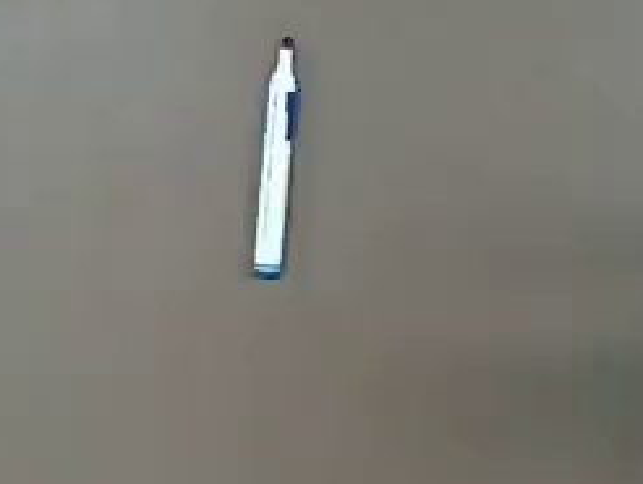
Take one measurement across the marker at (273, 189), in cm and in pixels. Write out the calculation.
Real span ~ 13.6 cm
Endpoints: (266, 278), (287, 39)
Span in pixels = sqrt((287 - 266)**2 + (278 - 39)**2) = 240 px
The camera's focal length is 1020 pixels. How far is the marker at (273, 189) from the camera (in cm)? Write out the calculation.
Depth = focal length * real span / span in pixels = 1020 * 13.6 / 240 = 57.8 cm
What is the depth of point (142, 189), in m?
0.589
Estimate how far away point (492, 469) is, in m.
0.599
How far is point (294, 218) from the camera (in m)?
0.588
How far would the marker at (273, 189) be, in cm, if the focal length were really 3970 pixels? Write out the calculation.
Depth = focal length * real span / span in pixels = 3970 * 13.6 / 240 = 225.0 cm
